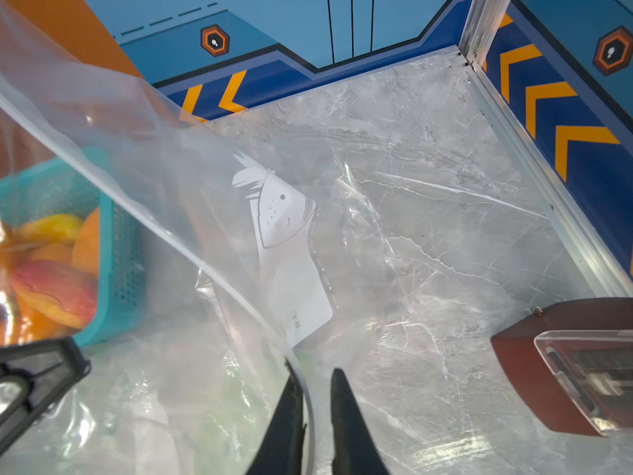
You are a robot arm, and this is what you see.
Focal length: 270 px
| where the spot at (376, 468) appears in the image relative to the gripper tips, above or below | below |
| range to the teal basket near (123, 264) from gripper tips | 33.6 centimeters |
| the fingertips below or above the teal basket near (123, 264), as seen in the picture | below |
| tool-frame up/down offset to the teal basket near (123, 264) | down 9.2 centimeters |
